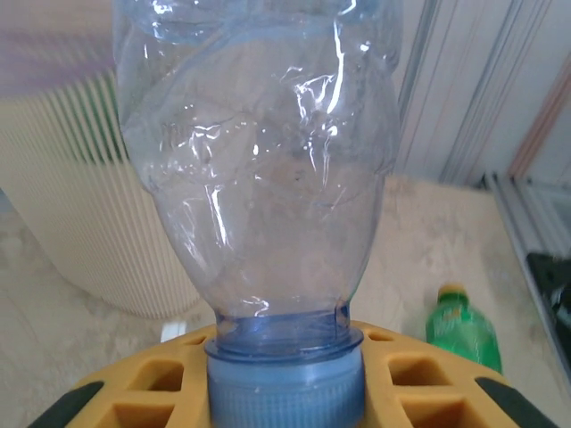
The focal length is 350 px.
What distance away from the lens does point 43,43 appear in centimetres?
17.5

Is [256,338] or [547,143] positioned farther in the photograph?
[547,143]

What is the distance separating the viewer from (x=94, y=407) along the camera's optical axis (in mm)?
55

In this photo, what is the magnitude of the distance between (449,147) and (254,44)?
24.49 inches

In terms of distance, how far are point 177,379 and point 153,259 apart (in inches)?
9.94

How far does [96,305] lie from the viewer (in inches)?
14.76

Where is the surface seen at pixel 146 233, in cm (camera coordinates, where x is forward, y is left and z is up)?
(27.9, 10.9, -1.7)

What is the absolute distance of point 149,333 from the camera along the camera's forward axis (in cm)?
35.5

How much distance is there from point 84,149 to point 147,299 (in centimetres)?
17.4

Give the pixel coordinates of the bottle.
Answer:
[259, 160]

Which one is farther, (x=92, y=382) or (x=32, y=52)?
(x=32, y=52)

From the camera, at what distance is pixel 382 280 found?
0.427 metres

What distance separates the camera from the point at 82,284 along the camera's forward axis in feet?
1.214

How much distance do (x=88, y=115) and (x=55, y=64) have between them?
0.103 feet

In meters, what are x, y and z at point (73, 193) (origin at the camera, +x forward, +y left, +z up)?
(0.254, 0.153, 0.013)

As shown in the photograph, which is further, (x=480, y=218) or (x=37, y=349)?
(x=480, y=218)

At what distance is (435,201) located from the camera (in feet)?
1.849

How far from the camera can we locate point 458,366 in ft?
0.212
